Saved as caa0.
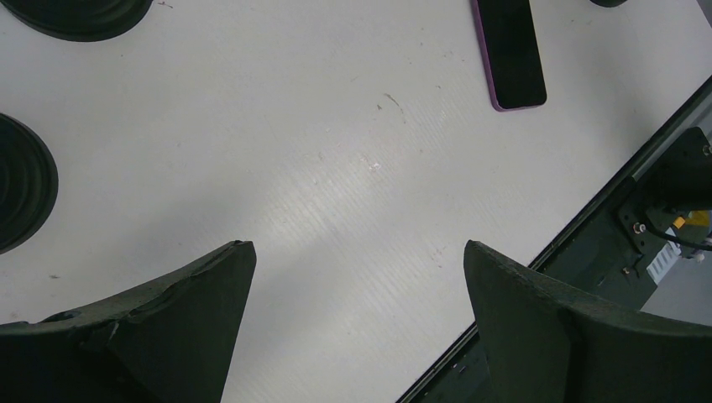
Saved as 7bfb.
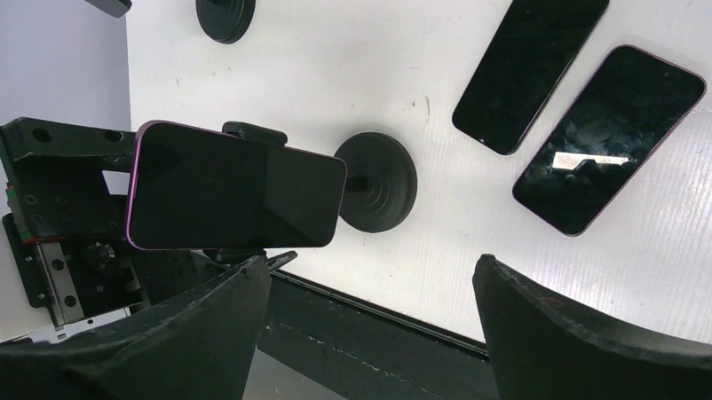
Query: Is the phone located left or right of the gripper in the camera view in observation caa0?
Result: right
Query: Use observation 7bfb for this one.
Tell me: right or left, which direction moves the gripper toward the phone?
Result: left
